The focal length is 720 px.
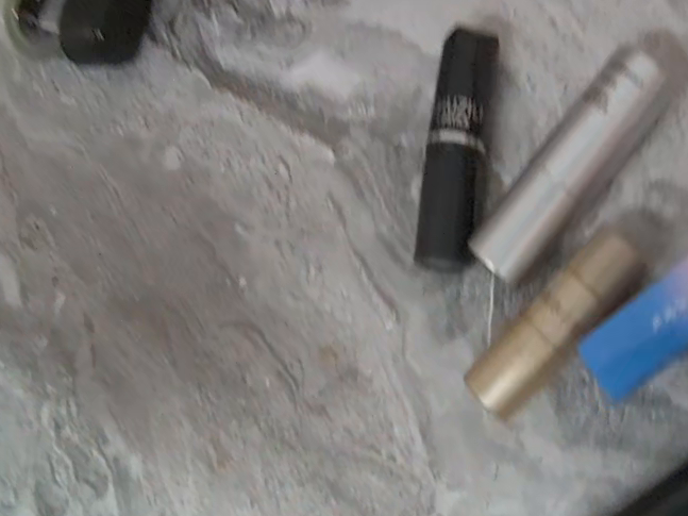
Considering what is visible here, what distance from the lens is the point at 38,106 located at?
0.40 m

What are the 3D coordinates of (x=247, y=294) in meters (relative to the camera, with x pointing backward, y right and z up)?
(-0.303, -0.039, -0.016)

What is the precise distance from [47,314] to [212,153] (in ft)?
0.37

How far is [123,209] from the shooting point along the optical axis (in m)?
0.35

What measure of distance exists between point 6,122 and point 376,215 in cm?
23.5

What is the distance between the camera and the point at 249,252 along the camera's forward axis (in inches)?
12.12

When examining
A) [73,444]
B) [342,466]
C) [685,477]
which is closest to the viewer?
[685,477]

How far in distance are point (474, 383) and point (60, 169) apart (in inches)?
9.90

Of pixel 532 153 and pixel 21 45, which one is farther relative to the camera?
pixel 21 45

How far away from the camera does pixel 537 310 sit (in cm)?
21.8

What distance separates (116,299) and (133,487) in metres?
0.08

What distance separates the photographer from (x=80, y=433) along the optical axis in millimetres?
335

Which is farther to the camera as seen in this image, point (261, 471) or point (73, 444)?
point (73, 444)

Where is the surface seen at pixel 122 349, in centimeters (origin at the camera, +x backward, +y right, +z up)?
(-33.3, -9.8, -4.1)

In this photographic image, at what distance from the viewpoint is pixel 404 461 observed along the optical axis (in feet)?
0.82

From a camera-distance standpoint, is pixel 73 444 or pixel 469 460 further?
pixel 73 444

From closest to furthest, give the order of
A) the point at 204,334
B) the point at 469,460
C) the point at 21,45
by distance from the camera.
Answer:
the point at 469,460 → the point at 204,334 → the point at 21,45

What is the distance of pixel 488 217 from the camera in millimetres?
254

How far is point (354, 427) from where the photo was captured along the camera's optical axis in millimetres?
263

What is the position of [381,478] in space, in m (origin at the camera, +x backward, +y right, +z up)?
(-0.252, 0.014, -0.076)

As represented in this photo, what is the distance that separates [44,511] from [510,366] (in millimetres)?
237

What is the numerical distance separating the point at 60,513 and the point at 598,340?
25.6cm

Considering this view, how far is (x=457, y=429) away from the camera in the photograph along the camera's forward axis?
0.24m
